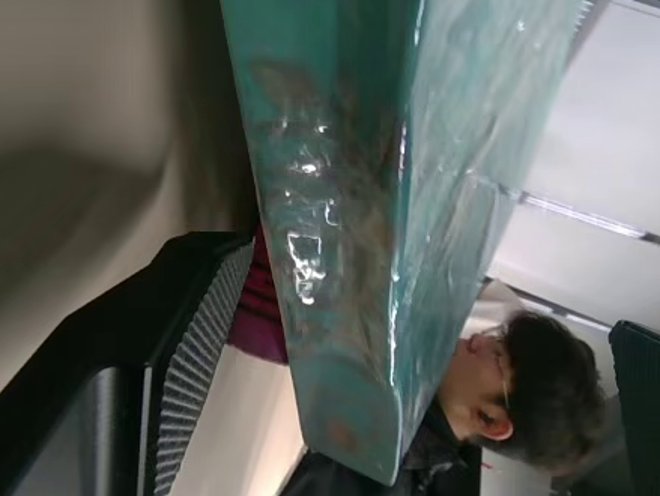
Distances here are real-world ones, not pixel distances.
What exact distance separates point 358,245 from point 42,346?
4.7 cm

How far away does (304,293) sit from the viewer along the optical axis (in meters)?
0.112

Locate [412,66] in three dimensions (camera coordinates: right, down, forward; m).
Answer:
(0.010, -0.022, 0.071)

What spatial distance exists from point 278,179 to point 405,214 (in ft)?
0.066

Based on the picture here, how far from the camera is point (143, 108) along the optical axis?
10.4 cm

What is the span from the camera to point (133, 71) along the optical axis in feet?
0.321

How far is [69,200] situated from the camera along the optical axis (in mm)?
94

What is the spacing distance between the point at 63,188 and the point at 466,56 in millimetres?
63

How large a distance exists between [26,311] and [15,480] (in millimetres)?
47

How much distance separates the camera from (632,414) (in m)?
0.097

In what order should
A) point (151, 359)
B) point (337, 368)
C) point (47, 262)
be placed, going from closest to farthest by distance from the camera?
1. point (151, 359)
2. point (47, 262)
3. point (337, 368)

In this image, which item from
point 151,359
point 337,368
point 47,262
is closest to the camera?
point 151,359

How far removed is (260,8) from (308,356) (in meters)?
0.080

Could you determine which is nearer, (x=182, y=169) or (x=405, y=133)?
(x=405, y=133)

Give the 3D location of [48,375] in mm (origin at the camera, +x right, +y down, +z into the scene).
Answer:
(-29, 13, 63)

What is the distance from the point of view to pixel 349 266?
0.101 meters

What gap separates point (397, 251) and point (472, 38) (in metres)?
0.034

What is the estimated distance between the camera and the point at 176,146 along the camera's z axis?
11.8 cm

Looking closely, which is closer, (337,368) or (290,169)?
(290,169)

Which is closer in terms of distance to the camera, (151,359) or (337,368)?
(151,359)

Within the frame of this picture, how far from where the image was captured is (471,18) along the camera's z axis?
0.083m

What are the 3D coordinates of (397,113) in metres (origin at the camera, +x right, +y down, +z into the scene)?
(0.009, -0.017, 0.075)

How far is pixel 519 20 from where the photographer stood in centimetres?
11.5
